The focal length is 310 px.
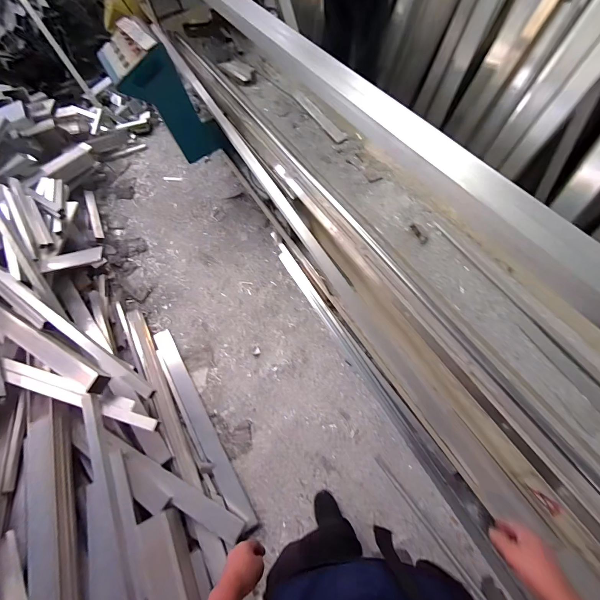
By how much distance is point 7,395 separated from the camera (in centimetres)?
128.9

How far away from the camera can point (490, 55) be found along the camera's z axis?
4.761 ft

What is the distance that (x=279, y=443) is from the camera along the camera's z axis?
137.2 centimetres

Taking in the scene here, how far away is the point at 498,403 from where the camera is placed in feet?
2.733

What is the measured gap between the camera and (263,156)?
4.732 ft

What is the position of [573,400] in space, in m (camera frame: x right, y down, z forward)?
(0.797, 0.293, 0.892)

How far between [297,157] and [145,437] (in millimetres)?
1407

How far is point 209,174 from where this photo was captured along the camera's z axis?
2180 millimetres

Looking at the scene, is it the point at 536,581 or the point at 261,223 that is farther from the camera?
the point at 261,223

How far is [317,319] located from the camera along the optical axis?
1.628 meters

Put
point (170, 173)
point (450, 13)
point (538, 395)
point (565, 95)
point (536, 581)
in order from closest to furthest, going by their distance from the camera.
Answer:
point (536, 581) → point (538, 395) → point (565, 95) → point (450, 13) → point (170, 173)

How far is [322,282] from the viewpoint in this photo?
1.388m

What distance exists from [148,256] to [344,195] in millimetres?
1325

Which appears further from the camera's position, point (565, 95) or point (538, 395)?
point (565, 95)

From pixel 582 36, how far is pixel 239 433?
6.896ft

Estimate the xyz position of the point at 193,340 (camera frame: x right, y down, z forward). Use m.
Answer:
(-0.574, 0.217, 1.647)

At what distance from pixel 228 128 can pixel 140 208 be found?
38.72 inches

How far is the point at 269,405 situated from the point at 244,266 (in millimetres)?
808

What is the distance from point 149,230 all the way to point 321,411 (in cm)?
159.0

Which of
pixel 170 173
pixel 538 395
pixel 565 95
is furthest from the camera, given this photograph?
pixel 170 173

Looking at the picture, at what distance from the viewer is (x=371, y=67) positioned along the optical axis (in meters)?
1.687

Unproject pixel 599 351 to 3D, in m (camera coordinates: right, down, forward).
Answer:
(0.911, 0.157, 0.932)

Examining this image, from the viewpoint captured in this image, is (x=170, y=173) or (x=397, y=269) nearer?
(x=397, y=269)
